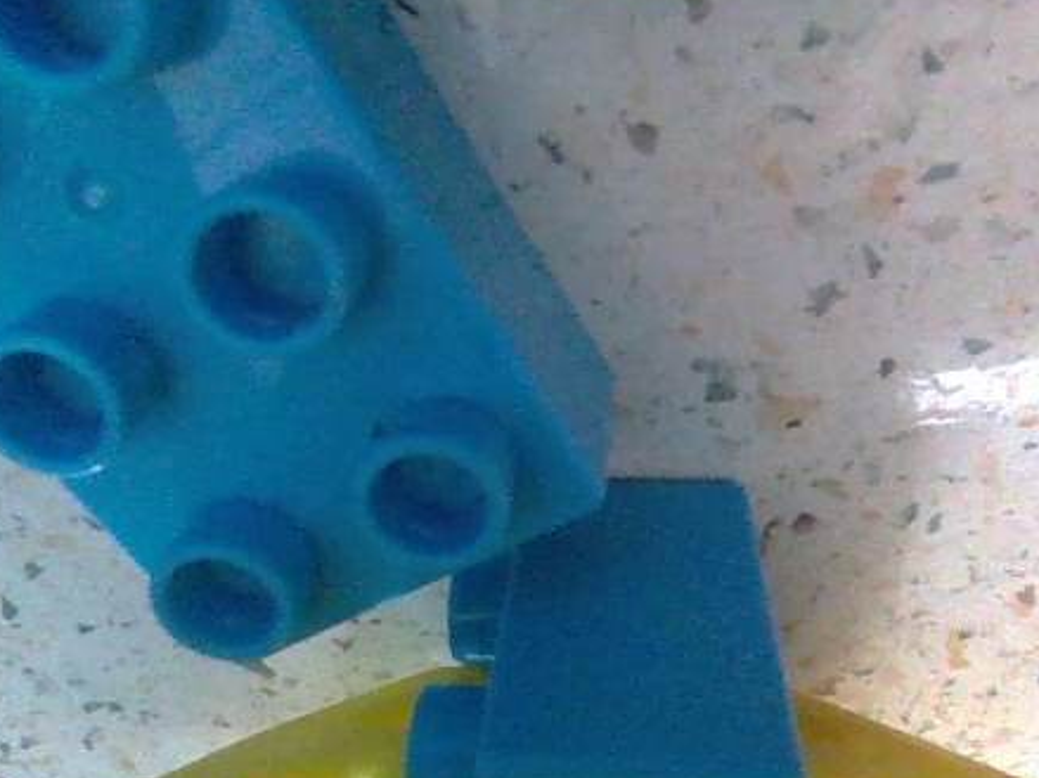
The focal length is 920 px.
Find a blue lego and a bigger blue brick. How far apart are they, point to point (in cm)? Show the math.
Blue lego: pixel (623, 772), depth ≈ 5.6 cm
Bigger blue brick: pixel (155, 169), depth ≈ 5.0 cm
Offset across the image ≈ 4.4 cm
Depth offset = 5.6 - 5.0 = 0.6 cm
Total distance = √(offset across the image² + depth offset²) = √(4.4² + 0.6²) = 4.4 cm
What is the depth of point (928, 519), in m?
0.081
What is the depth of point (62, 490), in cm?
8.4
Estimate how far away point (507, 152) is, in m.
0.068
